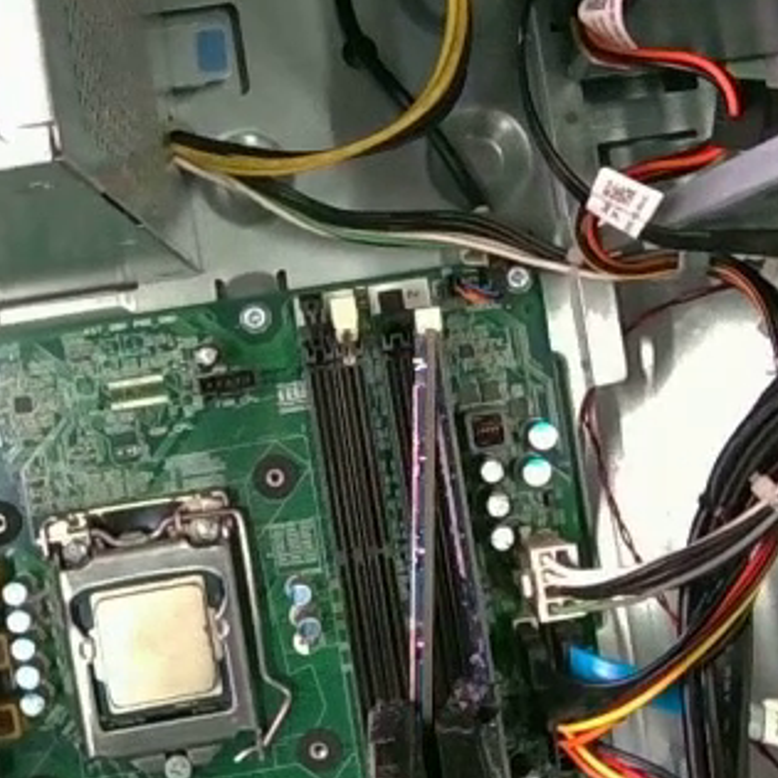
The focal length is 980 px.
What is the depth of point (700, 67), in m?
0.20
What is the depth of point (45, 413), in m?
0.26
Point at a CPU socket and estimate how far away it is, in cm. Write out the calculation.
Pixel: (154, 571)
Endpoints: (140, 505), (173, 752)
Size in the image = √((173 - 140)² + (752 - 505)²) = 249 px
True size ≈ 6.6 cm
Depth = focal length · true size / size in the image = 980 · 6.6 / 249 = 26.0 cm
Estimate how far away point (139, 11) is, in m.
0.23
